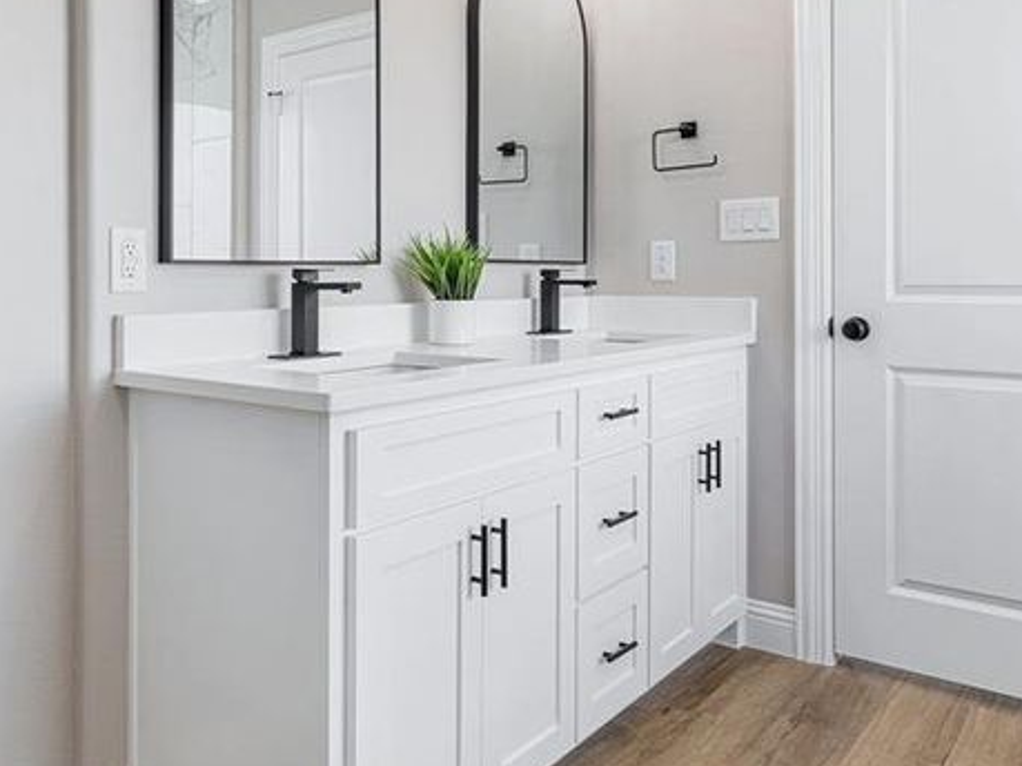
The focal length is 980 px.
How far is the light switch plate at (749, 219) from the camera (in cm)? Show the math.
Edge pixels: (718, 219), (780, 219)
Physical size ≈ 17.8 cm
Size in pixels = 780 − 718 = 62 px
Distance from the camera = focal length × physical size / size in pixels = 980 × 17.8 / 62 = 281.4 cm
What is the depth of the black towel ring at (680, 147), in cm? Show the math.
Edge pixels: (649, 156), (720, 156)
Physical size ≈ 21.6 cm
Size in pixels = 720 − 649 = 71 px
Distance from the camera = focal length × physical size / size in pixels = 980 × 21.6 / 71 = 298.1 cm
